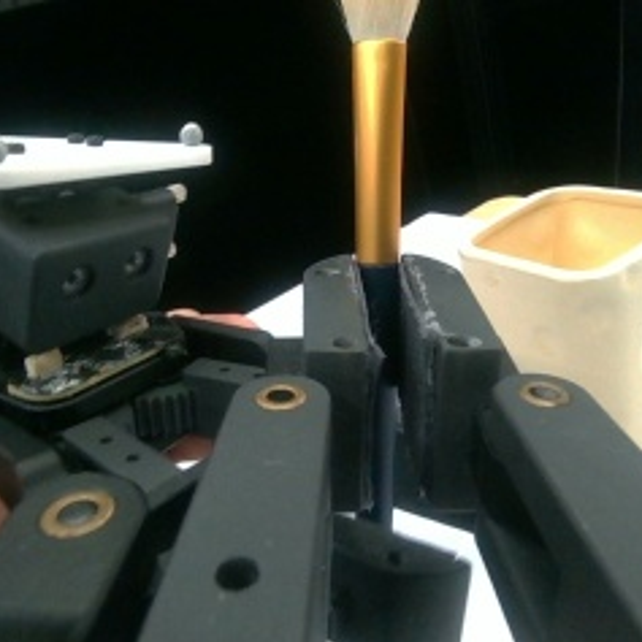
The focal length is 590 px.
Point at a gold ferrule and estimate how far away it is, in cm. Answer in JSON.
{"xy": [377, 55], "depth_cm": 8.6}
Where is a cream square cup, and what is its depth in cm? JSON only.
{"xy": [586, 323], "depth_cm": 22.9}
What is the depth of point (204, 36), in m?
1.004
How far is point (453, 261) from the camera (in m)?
0.526
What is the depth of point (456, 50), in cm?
126.6
